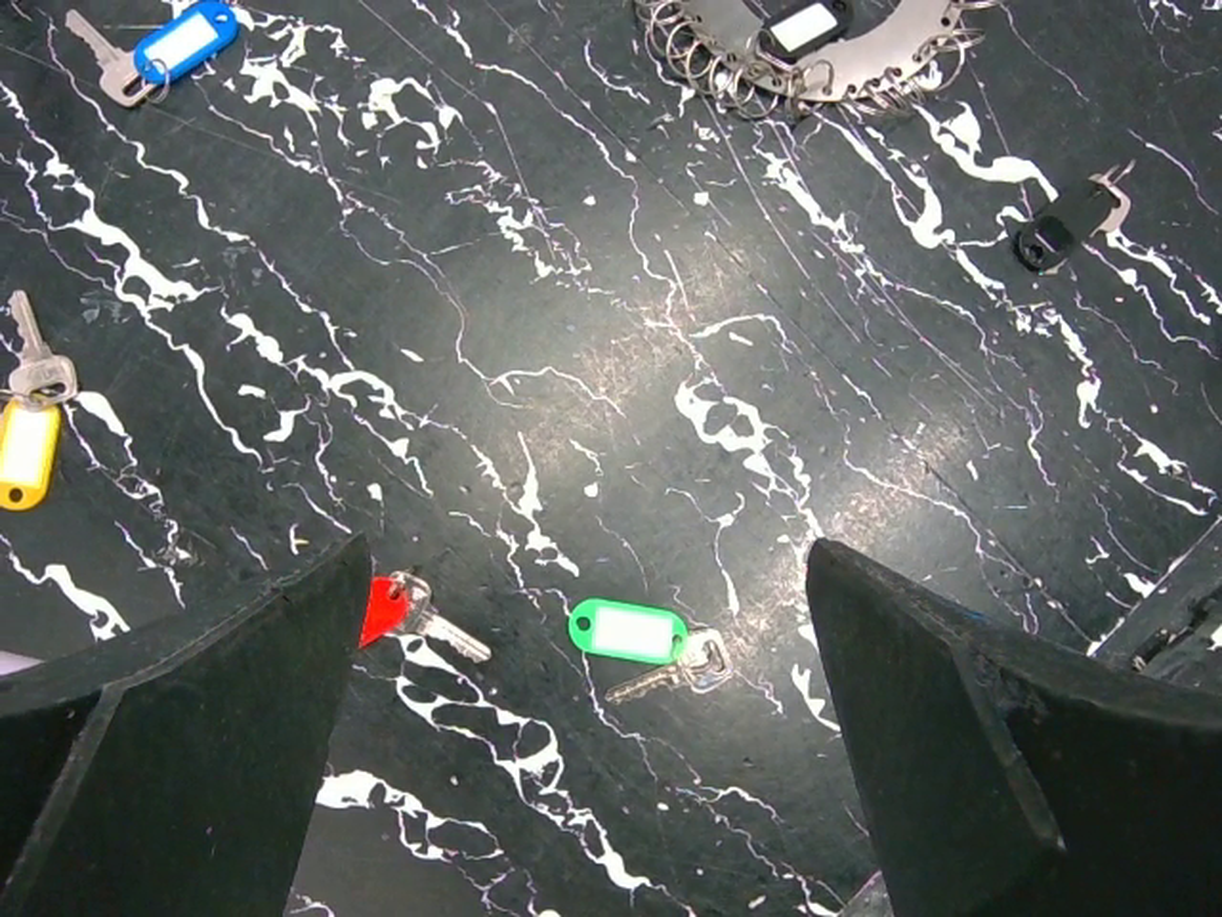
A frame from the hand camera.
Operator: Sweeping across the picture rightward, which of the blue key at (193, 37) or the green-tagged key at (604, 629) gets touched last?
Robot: the green-tagged key
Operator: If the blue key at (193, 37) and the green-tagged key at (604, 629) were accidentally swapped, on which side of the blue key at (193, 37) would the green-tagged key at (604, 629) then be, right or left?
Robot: left
